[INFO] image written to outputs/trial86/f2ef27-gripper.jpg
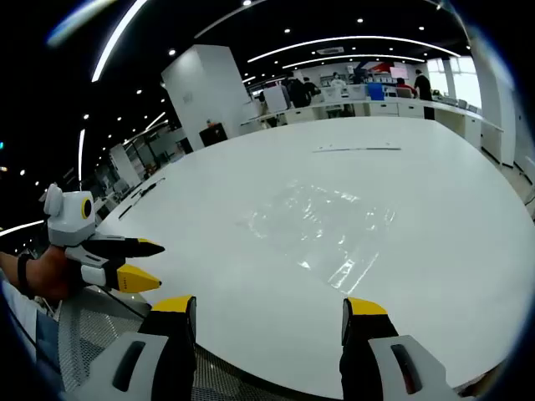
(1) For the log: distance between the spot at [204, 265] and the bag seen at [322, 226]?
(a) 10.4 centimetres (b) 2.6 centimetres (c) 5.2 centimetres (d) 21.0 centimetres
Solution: (d) 21.0 centimetres
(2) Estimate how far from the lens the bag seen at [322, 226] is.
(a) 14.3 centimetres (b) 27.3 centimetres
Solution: (b) 27.3 centimetres
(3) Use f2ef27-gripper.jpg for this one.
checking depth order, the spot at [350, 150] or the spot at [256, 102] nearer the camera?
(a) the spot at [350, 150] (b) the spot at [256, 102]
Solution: (a) the spot at [350, 150]
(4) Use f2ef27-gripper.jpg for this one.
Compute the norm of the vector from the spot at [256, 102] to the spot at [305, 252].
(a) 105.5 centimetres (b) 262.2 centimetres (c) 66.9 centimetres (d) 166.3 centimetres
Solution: (b) 262.2 centimetres
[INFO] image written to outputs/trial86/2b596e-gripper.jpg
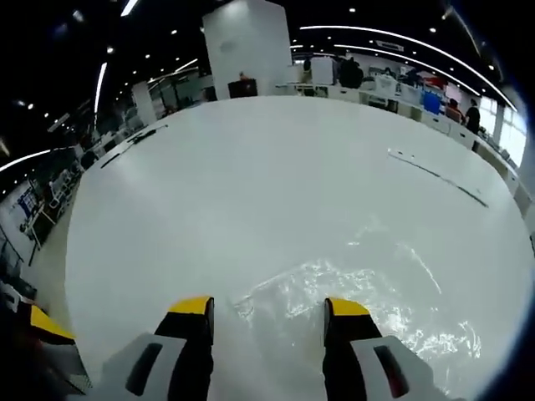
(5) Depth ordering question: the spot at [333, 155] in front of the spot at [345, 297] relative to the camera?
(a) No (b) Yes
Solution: (a) No
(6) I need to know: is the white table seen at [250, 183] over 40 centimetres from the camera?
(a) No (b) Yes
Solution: (a) No
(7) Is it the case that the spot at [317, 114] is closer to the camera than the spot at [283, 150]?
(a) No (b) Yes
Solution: (a) No
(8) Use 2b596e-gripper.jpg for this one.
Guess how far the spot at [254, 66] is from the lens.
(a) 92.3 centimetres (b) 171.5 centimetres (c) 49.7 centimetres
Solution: (b) 171.5 centimetres
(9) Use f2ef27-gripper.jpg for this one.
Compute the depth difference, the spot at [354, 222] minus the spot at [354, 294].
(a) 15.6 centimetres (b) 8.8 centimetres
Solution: (b) 8.8 centimetres
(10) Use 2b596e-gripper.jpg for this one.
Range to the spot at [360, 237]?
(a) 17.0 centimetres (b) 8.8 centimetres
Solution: (a) 17.0 centimetres
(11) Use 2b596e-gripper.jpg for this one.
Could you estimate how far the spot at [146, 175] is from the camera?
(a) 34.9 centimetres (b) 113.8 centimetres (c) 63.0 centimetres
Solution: (a) 34.9 centimetres
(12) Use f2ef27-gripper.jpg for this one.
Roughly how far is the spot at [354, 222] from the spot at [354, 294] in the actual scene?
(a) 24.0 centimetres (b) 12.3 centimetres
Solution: (b) 12.3 centimetres
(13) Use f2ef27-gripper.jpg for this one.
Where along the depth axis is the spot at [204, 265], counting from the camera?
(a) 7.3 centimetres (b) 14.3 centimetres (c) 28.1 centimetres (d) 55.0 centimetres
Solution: (c) 28.1 centimetres
